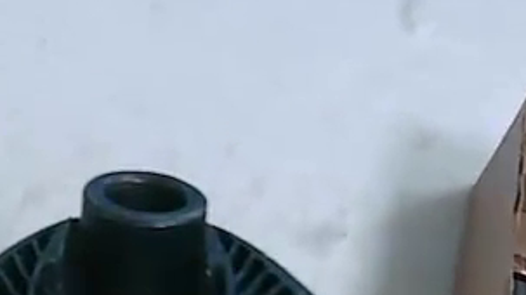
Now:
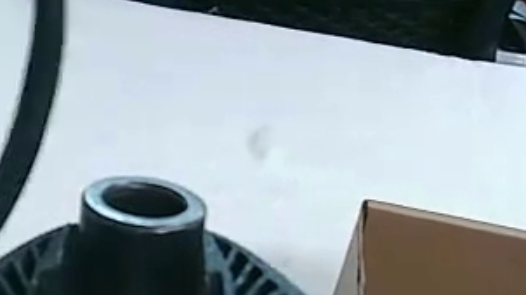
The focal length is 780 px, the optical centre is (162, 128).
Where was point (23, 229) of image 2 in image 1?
[166, 80]
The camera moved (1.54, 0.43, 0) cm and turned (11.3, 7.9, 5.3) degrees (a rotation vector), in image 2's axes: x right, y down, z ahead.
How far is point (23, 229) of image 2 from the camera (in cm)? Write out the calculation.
Match in image 1: (166, 80)
Lens distortion: small
Corrected for the turn = (166, 80) rotated by (-11.3, -7.9, -5.3) degrees = (60, 240)
Disparity in x = 60 - 23 = 37 px
Pixels from centre = 60 - 162 = -102 px
Depth = (focal length · move right - pixels from centre · move ahead) / disparity = (780 · 1.54 - (-102) · 0) / 37 = (1201.2 - 0) / 37 = 1201.2 / 37 = 32.5 cm
